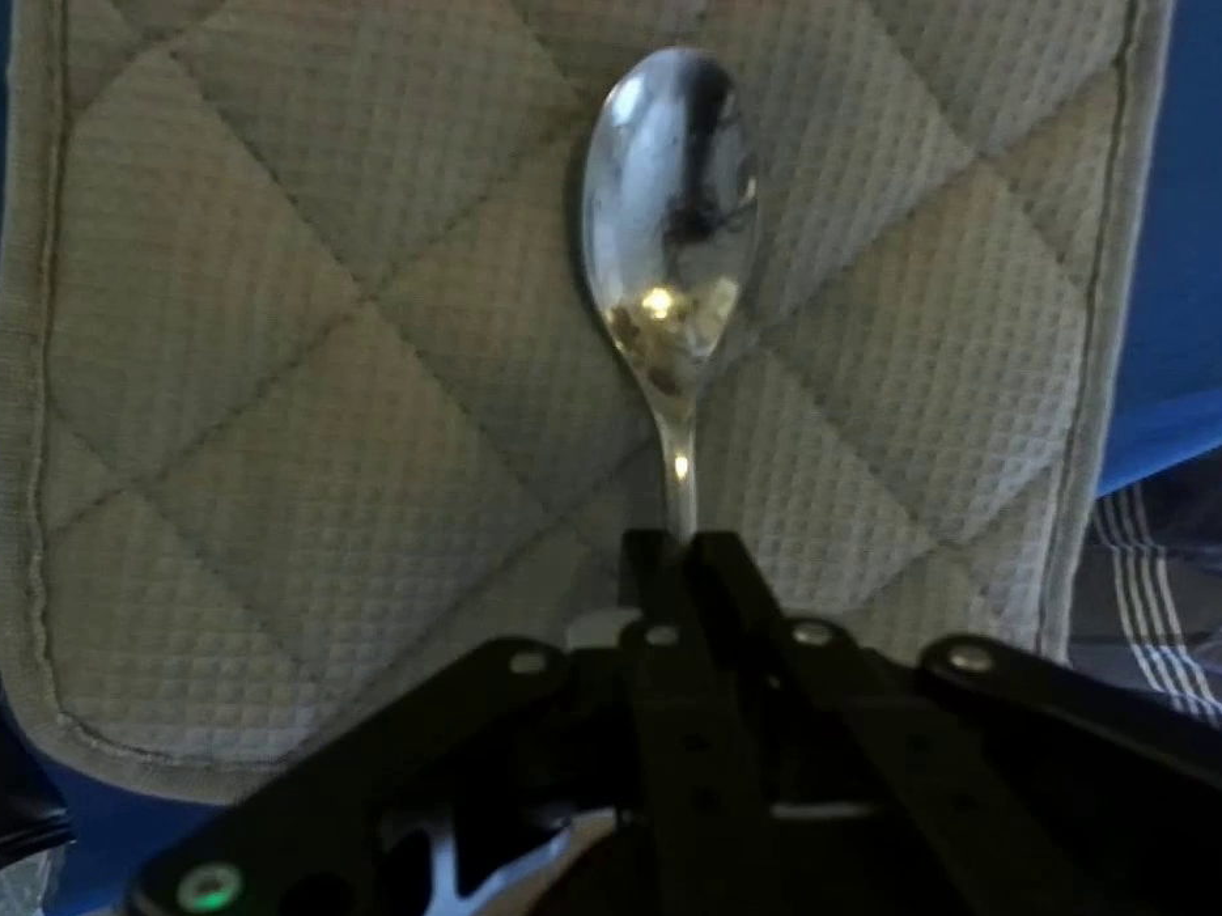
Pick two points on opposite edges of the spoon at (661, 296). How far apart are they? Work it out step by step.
True size ≈ 2.6 cm
Edges: (591, 295), (736, 299)
Apparent size = √((736 − 591)² + (299 − 295)²) = 145 px
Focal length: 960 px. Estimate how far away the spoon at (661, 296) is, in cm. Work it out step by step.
Depth = focal length × true size / apparent size = 960 × 2.6 / 145 = 17.2 cm
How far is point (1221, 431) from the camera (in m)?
0.34
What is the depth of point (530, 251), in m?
0.17
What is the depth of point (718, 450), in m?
0.18
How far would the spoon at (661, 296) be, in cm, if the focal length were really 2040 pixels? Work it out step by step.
Depth = focal length × true size / apparent size = 2040 × 2.6 / 145 = 36.6 cm
